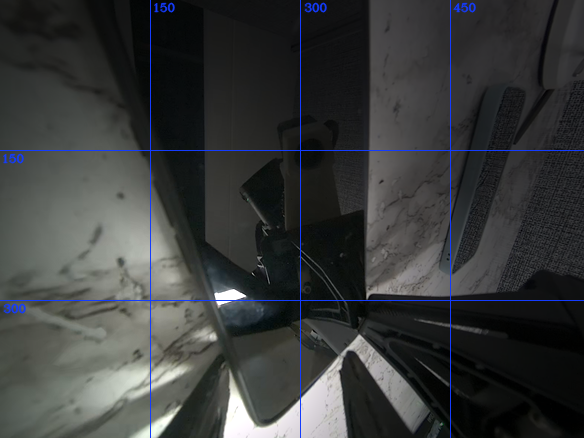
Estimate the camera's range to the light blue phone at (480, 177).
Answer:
About 19.9 cm.
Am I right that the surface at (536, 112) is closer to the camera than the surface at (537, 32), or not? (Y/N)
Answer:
N.
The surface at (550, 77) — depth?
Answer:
About 26.8 cm.
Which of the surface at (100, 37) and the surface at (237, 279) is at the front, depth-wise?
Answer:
The surface at (100, 37).
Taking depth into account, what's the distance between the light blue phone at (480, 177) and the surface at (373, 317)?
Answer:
About 15.1 cm.
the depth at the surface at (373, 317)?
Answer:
About 12.2 cm.
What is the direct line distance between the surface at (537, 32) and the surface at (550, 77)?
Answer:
About 6.2 cm.
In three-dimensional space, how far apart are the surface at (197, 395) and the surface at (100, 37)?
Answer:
About 8.7 cm.
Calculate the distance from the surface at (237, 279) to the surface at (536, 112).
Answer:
About 38.7 cm.
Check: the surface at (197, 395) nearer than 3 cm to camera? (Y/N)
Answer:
N.
